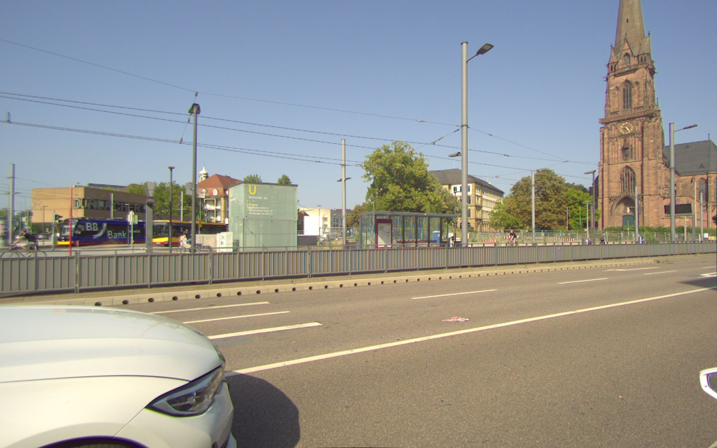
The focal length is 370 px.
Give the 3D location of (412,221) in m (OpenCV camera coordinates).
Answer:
(3.78, -0.36, 27.18)

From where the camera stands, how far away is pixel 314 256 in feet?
37.5

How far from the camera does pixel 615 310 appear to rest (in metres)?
6.85

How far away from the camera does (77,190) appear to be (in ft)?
166

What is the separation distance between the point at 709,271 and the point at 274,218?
66.3 feet

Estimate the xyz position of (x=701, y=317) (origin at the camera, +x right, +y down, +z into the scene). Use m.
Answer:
(5.85, 1.51, 6.32)

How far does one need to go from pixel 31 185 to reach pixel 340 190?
2112 inches

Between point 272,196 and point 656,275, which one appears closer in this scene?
point 656,275

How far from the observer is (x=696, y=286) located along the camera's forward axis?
391 inches

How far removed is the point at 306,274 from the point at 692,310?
8998 millimetres

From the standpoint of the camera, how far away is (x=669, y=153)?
999 inches

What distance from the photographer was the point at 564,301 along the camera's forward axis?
308 inches

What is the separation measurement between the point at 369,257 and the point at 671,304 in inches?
310

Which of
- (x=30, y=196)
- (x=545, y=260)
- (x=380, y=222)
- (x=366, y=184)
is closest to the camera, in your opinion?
(x=545, y=260)

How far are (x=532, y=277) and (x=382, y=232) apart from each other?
13779mm

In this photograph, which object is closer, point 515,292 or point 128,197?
point 515,292

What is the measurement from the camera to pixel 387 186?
74.0 meters

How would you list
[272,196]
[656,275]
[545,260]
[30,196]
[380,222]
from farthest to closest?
[30,196], [380,222], [272,196], [545,260], [656,275]

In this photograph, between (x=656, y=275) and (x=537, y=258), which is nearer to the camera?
(x=656, y=275)

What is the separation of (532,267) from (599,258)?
6.56m

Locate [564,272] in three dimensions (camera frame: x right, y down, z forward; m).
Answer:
(7.76, 1.70, 14.08)

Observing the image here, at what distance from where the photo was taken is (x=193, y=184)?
393 inches

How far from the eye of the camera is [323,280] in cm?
1088
